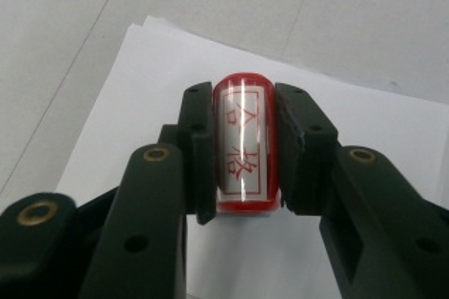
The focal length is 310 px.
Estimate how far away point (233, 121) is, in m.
0.104
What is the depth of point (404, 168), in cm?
13.0
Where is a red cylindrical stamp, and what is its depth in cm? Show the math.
Position in the image: (243, 93)
Edge pixels: (242, 73), (248, 211)
Size in the image = sqrt((248 - 242)^2 + (211 - 73)^2) = 138 px
Real size: about 4.8 cm
Depth = focal length * real size / size in the image = 310 * 4.8 / 138 = 10.8 cm
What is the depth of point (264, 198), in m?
0.099
